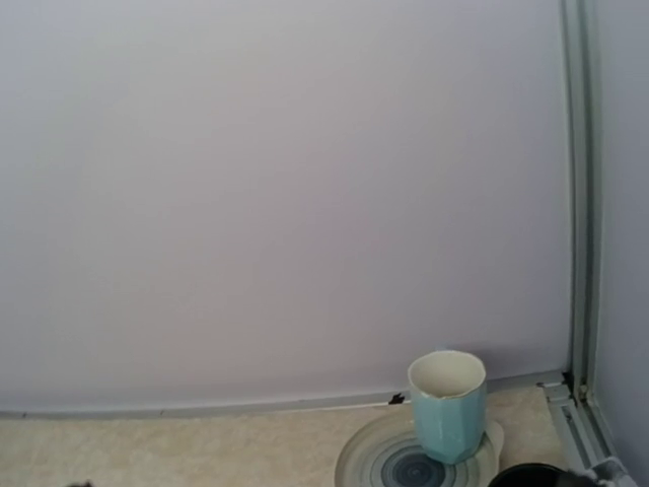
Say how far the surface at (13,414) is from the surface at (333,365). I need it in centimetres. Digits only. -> 59.5
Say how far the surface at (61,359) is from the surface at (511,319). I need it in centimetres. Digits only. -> 68.8
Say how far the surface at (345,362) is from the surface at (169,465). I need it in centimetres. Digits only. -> 27.8
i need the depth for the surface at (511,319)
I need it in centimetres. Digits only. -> 65.7
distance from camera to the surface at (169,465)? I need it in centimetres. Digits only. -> 64.6
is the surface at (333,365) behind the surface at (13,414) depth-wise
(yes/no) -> no
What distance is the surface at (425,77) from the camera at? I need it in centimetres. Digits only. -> 54.3
